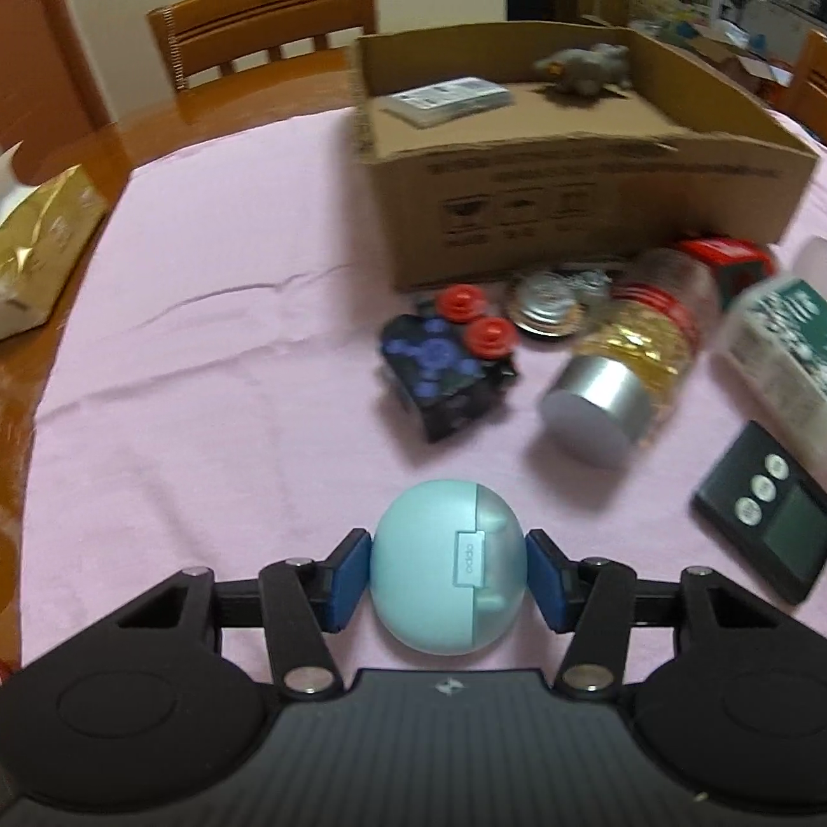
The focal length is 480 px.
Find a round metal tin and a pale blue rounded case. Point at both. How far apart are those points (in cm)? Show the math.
Round metal tin: pixel (547, 309), depth ≈ 20.1 cm
Pale blue rounded case: pixel (441, 563), depth ≈ 13.3 cm
Gap in the image plane ≈ 10.2 cm
Depth gap = 20.1 - 13.3 = 6.8 cm
Distance = sqrt(gap in the image plane^2 + depth gap^2) = sqrt(10.2^2 + 6.8^2) = 12.3 cm
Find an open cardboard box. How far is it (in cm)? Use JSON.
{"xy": [582, 198], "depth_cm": 18.7}
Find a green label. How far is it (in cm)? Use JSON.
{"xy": [805, 363], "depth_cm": 15.1}
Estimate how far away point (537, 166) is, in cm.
16.9
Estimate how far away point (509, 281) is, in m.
0.212
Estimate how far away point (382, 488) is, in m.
0.176
